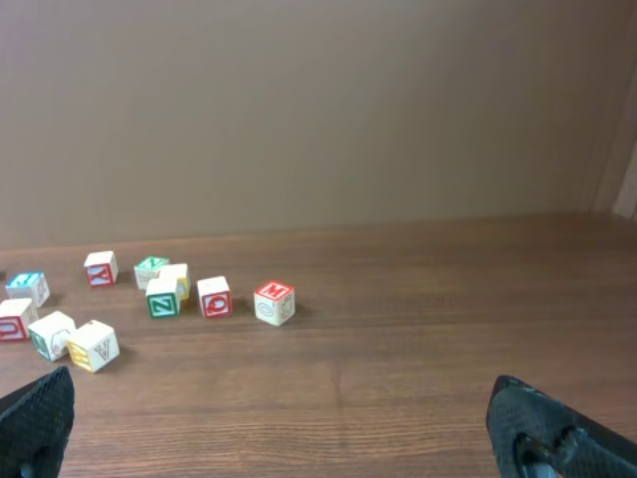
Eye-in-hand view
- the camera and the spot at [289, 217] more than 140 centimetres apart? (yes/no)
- no
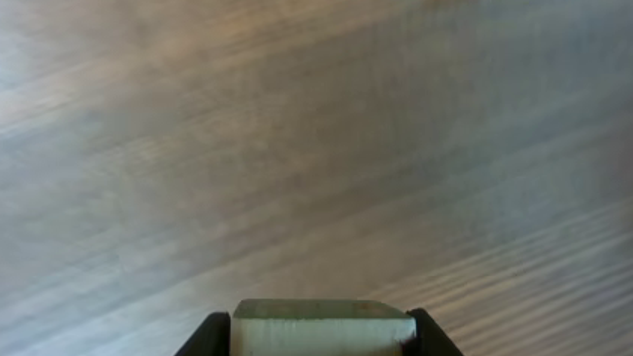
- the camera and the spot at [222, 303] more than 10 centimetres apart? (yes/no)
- yes
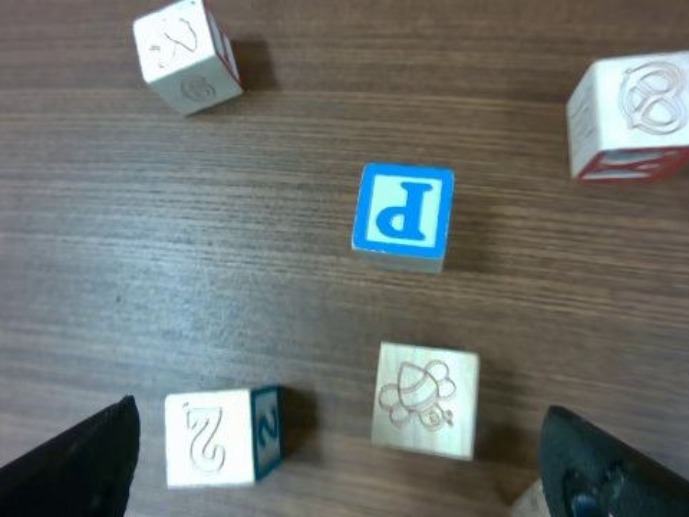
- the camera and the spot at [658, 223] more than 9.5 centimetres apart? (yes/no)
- yes
